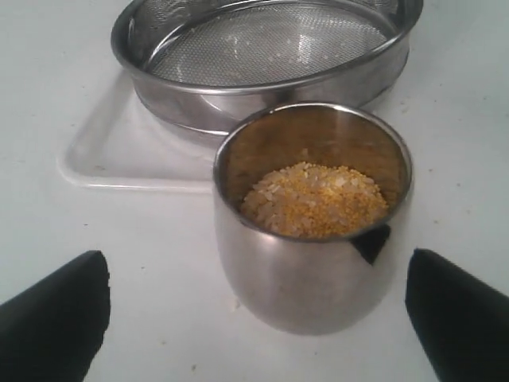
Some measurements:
Horizontal move in the image needed to bring the white tray @ 122,149 to the small shiny steel cup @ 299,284: right.
the small shiny steel cup is the destination; in depth from the camera, the white tray @ 122,149 goes closer
The way the white tray @ 122,149 must go, vertically in the frame, to land at the small shiny steel cup is down.
